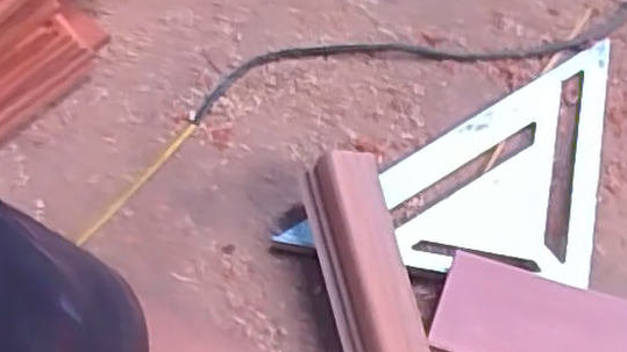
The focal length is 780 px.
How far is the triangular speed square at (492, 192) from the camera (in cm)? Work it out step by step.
Edges: (585, 49), (585, 288)
Actual size ~ 23.6 cm
Size in the image = 288 - 49 = 239 px
Depth = focal length * actual size / size in the image = 780 * 23.6 / 239 = 77.0 cm
